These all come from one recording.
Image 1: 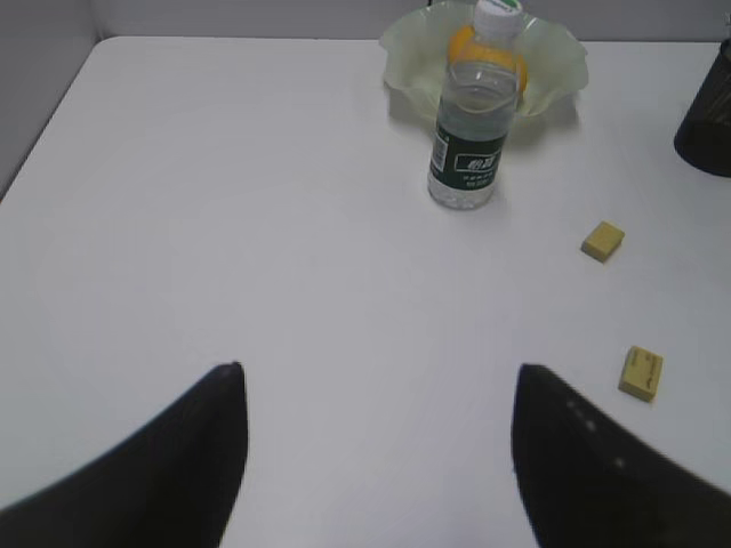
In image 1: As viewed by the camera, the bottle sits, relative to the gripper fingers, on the right.
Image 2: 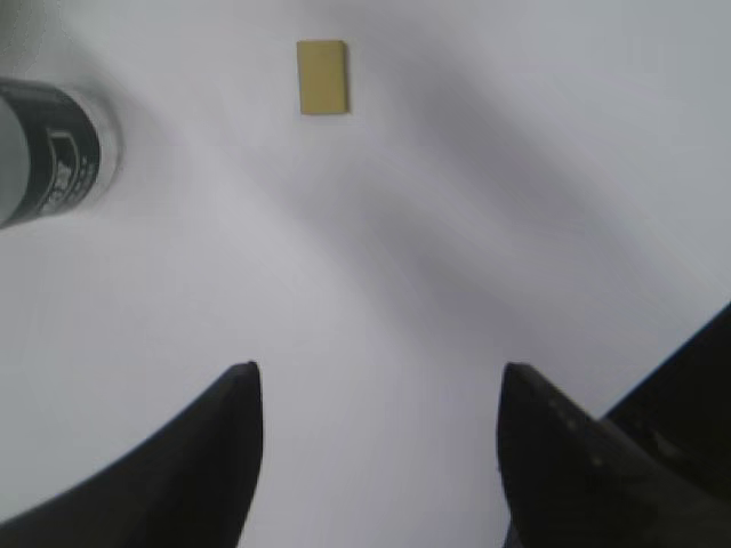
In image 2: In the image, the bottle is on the left.
